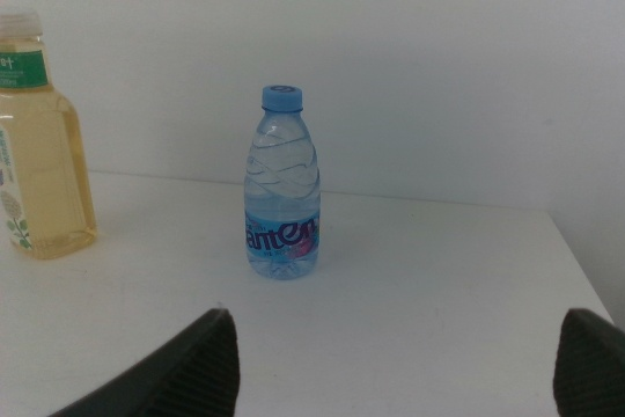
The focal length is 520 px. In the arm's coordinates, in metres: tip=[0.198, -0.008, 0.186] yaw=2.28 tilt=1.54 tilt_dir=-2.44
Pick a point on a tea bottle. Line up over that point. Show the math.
Tea bottle: pixel (34, 146)
Spot straight below the gripper: below the image
Gap right in the image ≈ -0.273 m
Gap up in the image ≈ 0.310 m
Image right, in the arm's axes = (cos(yaw), sin(yaw)) = (cos(2.28), sin(2.28)) = (-0.651, 0.759)
Image up, in the arm's axes = (-sin(yaw), cos(yaw)) = (-0.759, -0.651)
Move = gap right × image right + gap up × image up = -0.273 × (-0.651, 0.759) + 0.310 × (-0.759, -0.651) = (-0.058, -0.409) m
New position = tip + move = (0.198, -0.008) + (-0.058, -0.409) = (0.140, -0.417) m
Distance to move = √((-0.058)² + (-0.409)²) = 0.413 m
Lined up before moving (within 0.02 m)? 0.413 ≥ 0.02, so no
